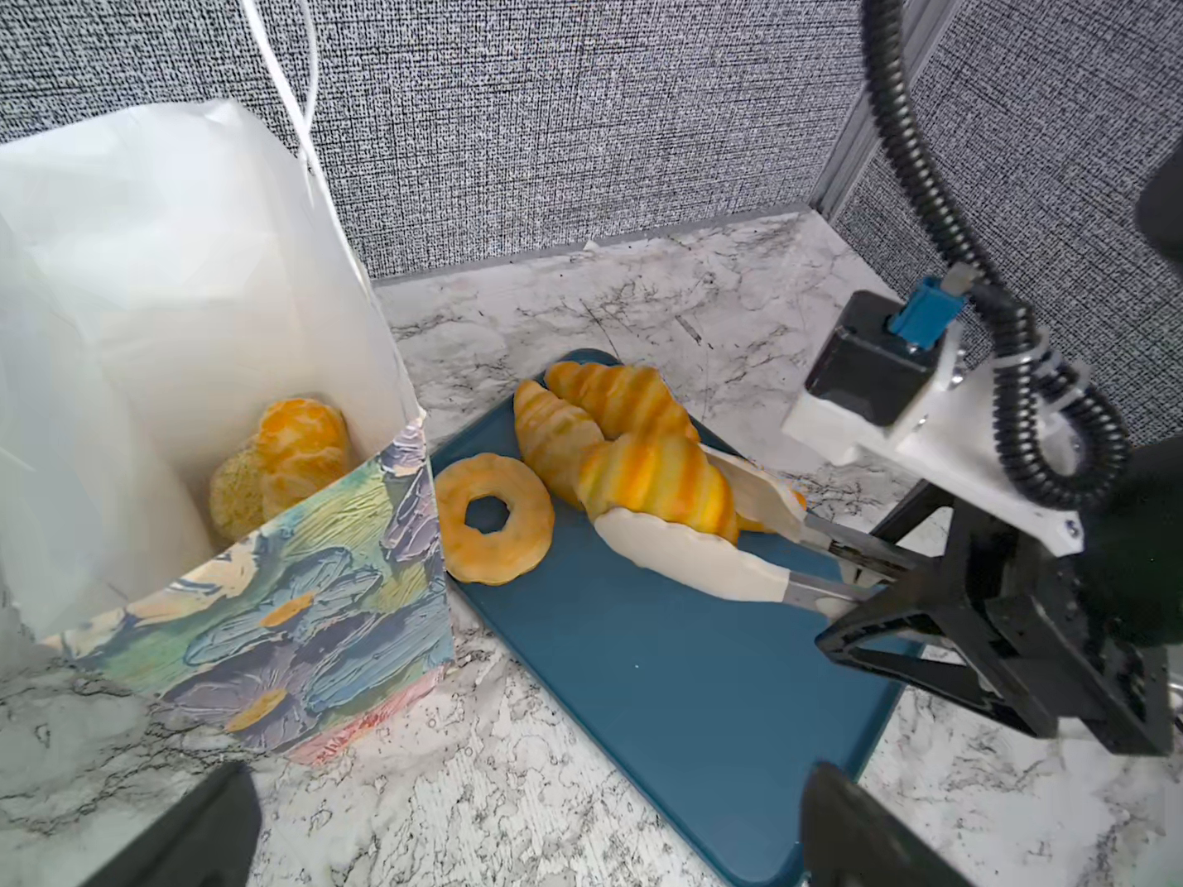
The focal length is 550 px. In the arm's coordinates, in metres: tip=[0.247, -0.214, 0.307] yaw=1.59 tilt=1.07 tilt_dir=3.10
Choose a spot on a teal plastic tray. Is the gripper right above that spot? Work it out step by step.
Teal plastic tray: pixel (675, 698)
Where the gripper would land: (465, 858)
Gap right in the picture ≈ 0.146 m
Gap up in the picture ≈ 0.089 m
Picture right, in the arm's axes = (cos(yaw), sin(yaw)) = (cos(1.59), sin(1.59)) = (-0.019, 1.000)
Picture up, in the arm's axes = (-sin(yaw), cos(yaw)) = (-1.000, -0.019)
Move = gap right × picture right + gap up × picture up = 0.146 × (-0.019, 1.000) + 0.089 × (-1.000, -0.019) = (-0.092, 0.144) m
Target = tip + move = (0.247, -0.214) + (-0.092, 0.144) = (0.155, -0.070) m
Distance to move = √((-0.092)² + 0.144²) = 0.171 m
Lined up (within 0.02 m)? 0.171 ≥ 0.02, so no
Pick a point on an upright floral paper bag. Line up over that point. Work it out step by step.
Upright floral paper bag: pixel (307, 622)
Where the gripper would land: (465, 858)
Gap right in the picture ≈ -0.070 m
Gap up in the picture ≈ 0.067 m
Picture right, in the arm's axes = (cos(yaw), sin(yaw)) = (cos(1.59), sin(1.59)) = (-0.019, 1.000)
Picture up, in the arm's axes = (-sin(yaw), cos(yaw)) = (-1.000, -0.019)
Move = gap right × picture right + gap up × picture up = -0.070 × (-0.019, 1.000) + 0.067 × (-1.000, -0.019) = (-0.066, -0.071) m
Target = tip + move = (0.247, -0.214) + (-0.066, -0.071) = (0.181, -0.285) m
Distance to move = √((-0.066)² + (-0.071)²) = 0.097 m
Lined up to begin with (within 0.02 m)? 0.097 ≥ 0.02, so no
